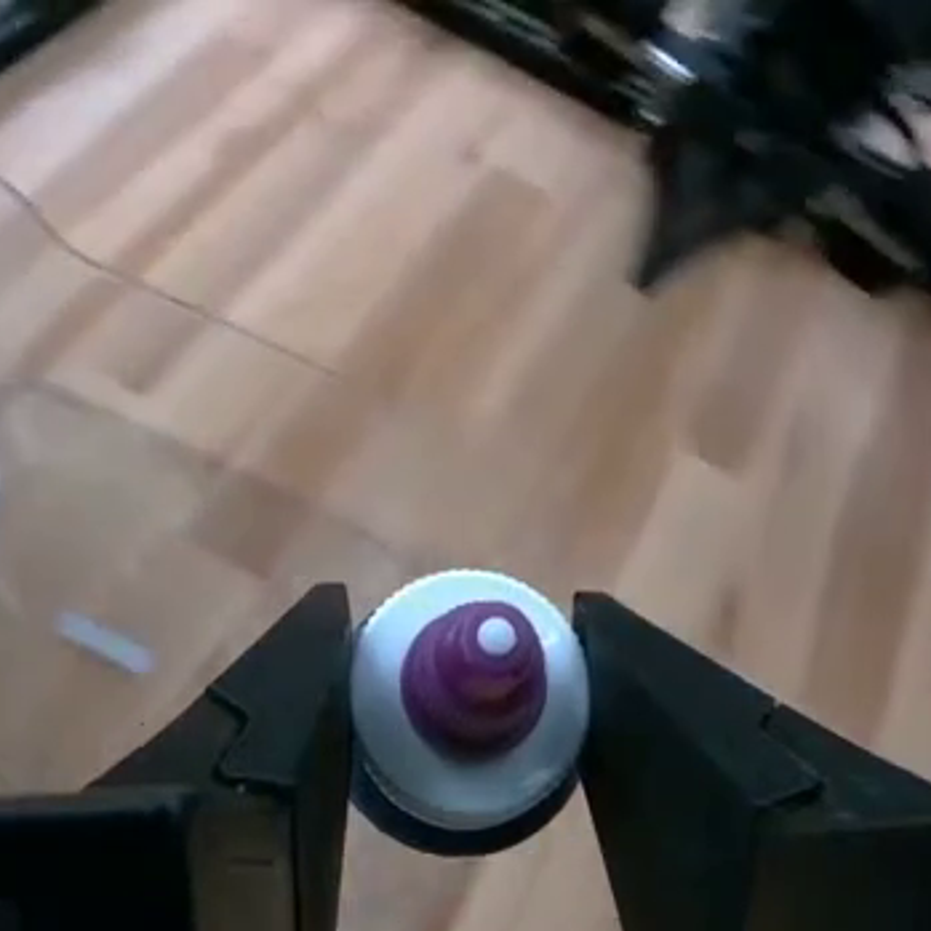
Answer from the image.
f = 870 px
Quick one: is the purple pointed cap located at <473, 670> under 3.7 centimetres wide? Yes
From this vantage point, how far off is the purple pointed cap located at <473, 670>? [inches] 3.2 inches
